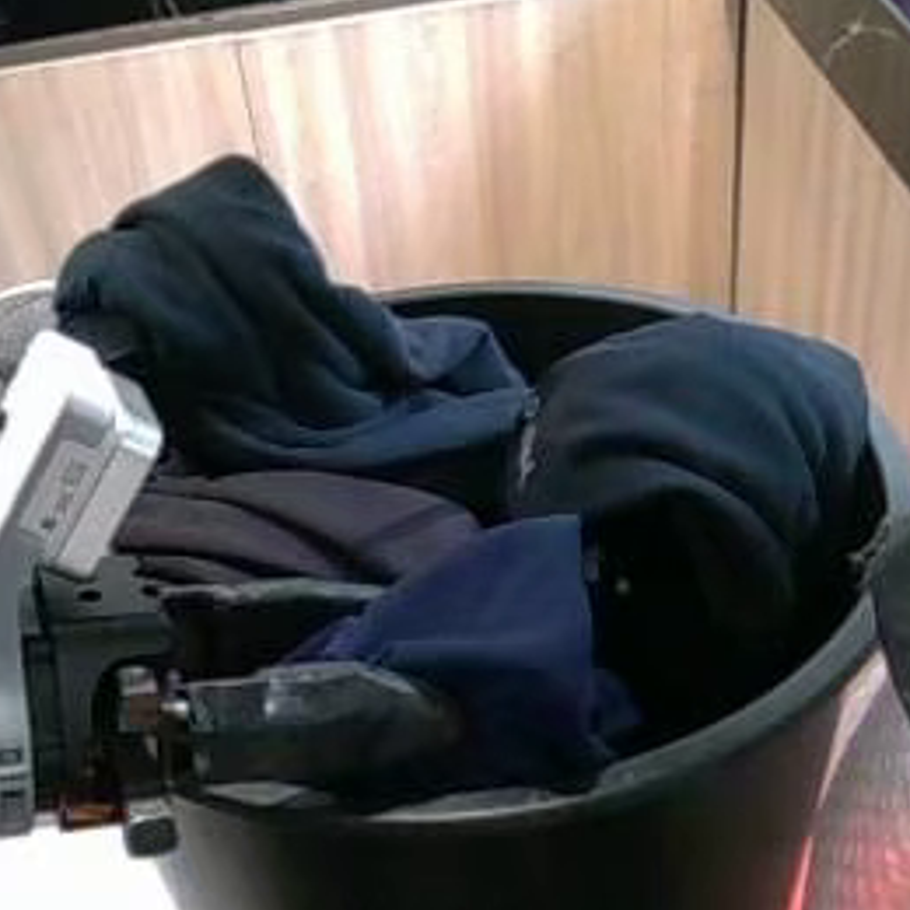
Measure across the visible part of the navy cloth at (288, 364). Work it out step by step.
Actual span: about 16.0 cm
Edge pixels: (102, 233), (488, 505)
Span in pixels = sqrt((488 - 102)^2 + (505 - 233)^2) = 472 px
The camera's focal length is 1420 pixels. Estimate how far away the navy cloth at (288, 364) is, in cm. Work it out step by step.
Distance = focal length * actual span / span in pixels = 1420 * 16.0 / 472 = 48.1 cm
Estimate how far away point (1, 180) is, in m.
1.29
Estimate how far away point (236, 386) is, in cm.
47.1
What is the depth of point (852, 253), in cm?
100.4
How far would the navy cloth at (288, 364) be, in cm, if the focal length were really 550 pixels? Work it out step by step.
Distance = focal length * actual span / span in pixels = 550 * 16.0 / 472 = 18.6 cm
